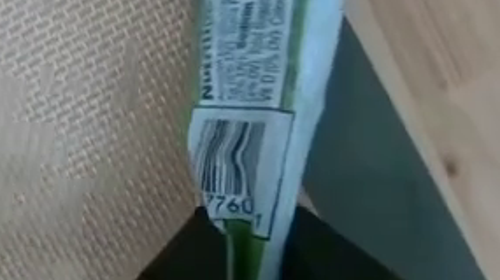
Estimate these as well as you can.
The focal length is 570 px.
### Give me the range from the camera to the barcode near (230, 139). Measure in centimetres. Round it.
About 9 centimetres

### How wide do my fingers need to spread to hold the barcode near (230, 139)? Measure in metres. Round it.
About 0.01 metres

